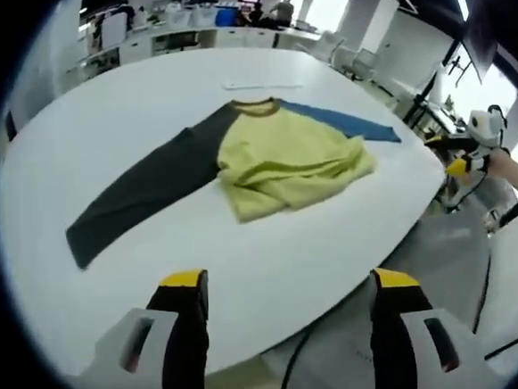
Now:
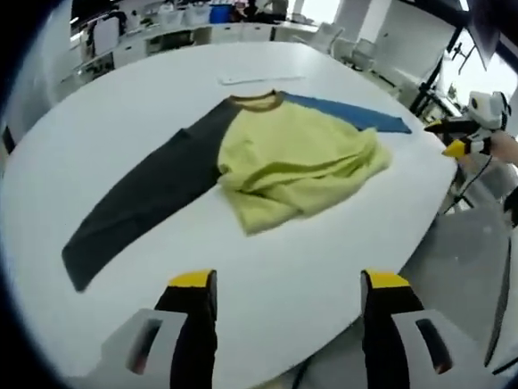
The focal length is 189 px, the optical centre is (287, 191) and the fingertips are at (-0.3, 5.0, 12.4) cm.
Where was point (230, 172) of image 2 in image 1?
[228, 168]
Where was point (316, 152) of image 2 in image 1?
[305, 155]
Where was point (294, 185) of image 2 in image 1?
[284, 182]
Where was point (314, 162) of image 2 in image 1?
[302, 163]
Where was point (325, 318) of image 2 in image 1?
[310, 300]
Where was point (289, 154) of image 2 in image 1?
[281, 156]
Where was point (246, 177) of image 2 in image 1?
[241, 173]
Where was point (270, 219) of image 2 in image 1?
[261, 210]
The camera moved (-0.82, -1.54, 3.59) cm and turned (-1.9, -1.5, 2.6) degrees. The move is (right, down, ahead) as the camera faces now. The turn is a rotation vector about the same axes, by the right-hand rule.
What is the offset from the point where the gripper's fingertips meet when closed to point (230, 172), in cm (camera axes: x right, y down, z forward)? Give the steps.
Match in image 1: (228, 168)
Lens distortion: small
Corrected for the turn = (228, 168) rotated by (1.9, 1.5, -2.6) degrees = (232, 164)
Parallax in y = 164 - 172 = -8 px, too small to triangulate
Estimated depth ≈ 25.4 cm
Right of the camera ≈ -7.9 cm
Down from the camera ≈ -2.8 cm
From the fingertips = (right, down, depth) - fingertips = (-7.9, -2.8, 25.4) - (-0.3, 5.0, 12.4) = (-7.6, -7.8, 13.0) cm
If I closed now, would that point be between the fingertips? no
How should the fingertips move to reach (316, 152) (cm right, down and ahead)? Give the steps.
Match in image 1: (305, 155)
Lens distortion: small
Corrected for the turn = (305, 155) rotated by (1.9, 1.5, -2.6) degrees = (308, 147)
Parallax in x = 308 - 316 = -8 px, too small to triangulate
Estimated depth ≈ 32.4 cm
Right of the camera ≈ 5.0 cm
Down from the camera ≈ -6.9 cm
From the fingertips = (right, down, depth) - fingertips = (5.0, -6.9, 32.4) - (-0.3, 5.0, 12.4) = (5.3, -11.9, 20.0) cm
If I closed now, would that point be between the fingertips? no
